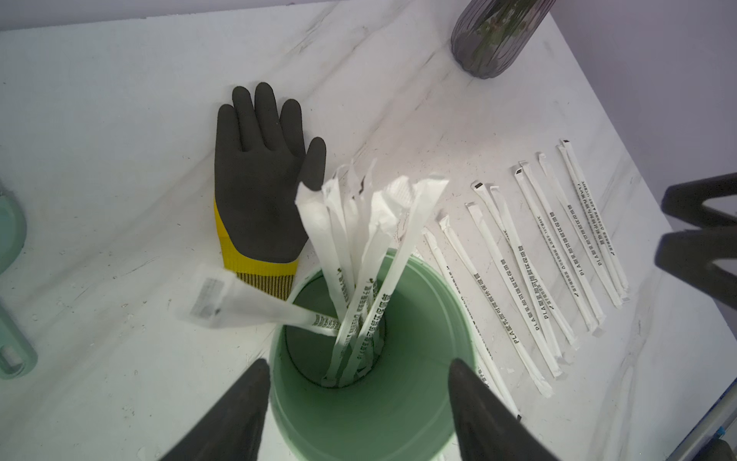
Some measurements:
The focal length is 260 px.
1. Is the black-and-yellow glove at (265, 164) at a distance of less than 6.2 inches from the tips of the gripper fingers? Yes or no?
No
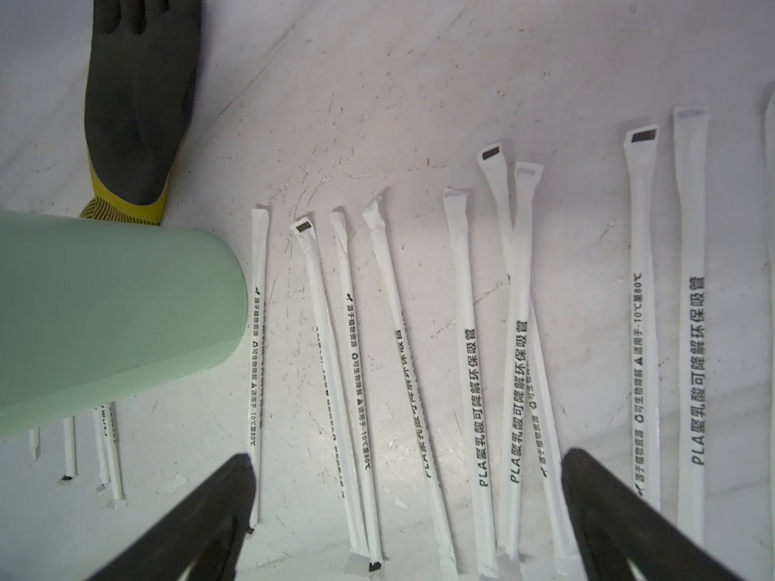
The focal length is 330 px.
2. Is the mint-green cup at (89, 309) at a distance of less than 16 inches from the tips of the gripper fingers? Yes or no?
Yes
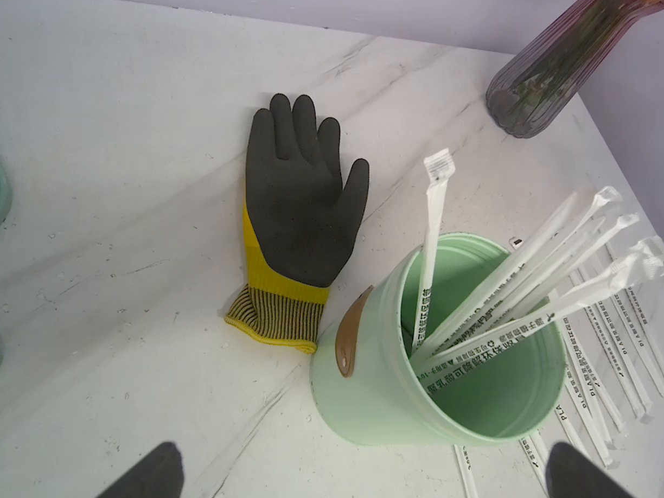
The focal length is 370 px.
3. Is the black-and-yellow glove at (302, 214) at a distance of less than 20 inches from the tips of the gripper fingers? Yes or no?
Yes
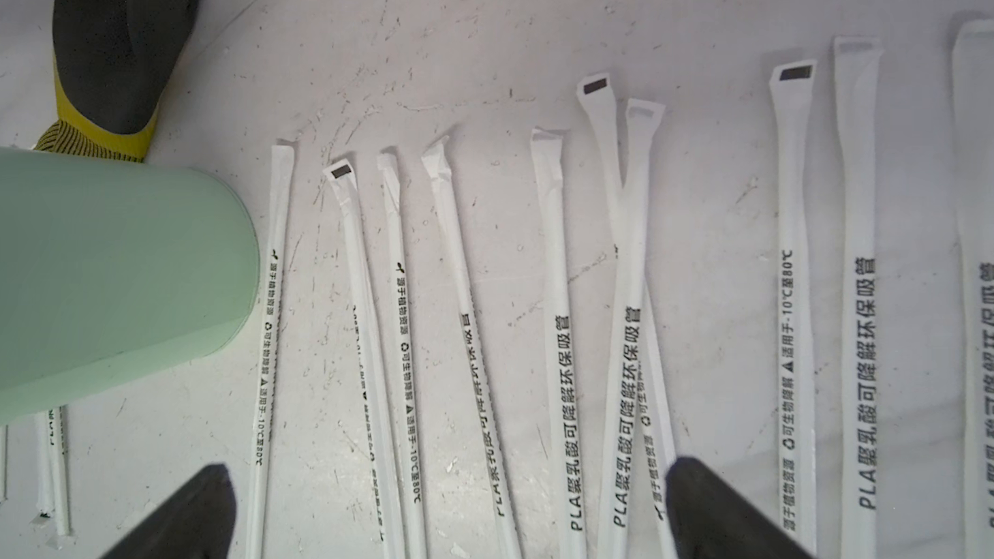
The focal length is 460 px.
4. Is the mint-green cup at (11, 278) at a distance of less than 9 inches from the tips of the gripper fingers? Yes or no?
Yes
